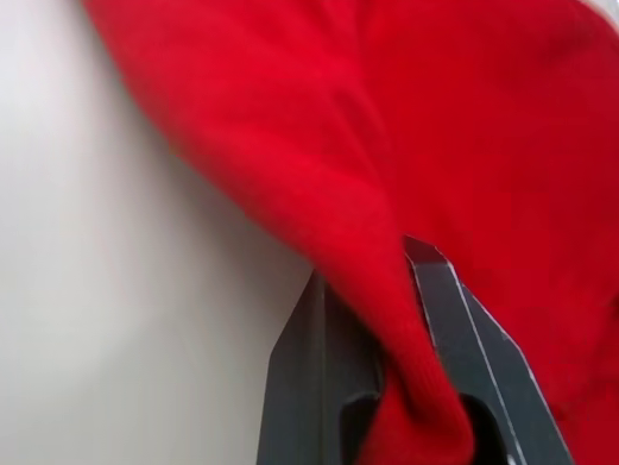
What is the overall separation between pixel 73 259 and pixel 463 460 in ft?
0.276

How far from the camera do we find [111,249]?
0.101 meters

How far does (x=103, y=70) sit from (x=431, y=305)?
3.99 inches

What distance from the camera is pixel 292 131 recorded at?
8.7 centimetres

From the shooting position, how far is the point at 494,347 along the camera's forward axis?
0.062 metres

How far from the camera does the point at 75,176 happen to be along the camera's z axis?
10.7cm

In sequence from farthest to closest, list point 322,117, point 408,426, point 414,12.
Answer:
1. point 414,12
2. point 322,117
3. point 408,426

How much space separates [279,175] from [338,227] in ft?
0.049

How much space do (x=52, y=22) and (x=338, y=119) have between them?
8.6 centimetres

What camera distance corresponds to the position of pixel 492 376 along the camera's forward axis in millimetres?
59

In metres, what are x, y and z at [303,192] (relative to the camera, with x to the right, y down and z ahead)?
(-0.001, -0.006, 0.071)

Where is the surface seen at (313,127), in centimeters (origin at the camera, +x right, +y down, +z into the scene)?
(0.1, -2.0, 8.9)

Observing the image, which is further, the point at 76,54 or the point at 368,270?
the point at 76,54

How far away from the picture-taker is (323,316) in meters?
0.063

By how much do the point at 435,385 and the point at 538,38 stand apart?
0.479ft

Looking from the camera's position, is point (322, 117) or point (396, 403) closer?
point (396, 403)

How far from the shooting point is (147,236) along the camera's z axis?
4.05 inches

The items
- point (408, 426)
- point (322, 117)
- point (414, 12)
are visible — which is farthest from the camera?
point (414, 12)

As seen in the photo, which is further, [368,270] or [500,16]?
[500,16]

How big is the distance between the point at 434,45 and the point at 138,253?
111 millimetres

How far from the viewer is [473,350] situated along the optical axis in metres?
0.061

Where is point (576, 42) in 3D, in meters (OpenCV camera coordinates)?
(0.095, -0.068, 0.159)

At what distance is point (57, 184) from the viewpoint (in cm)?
10.5
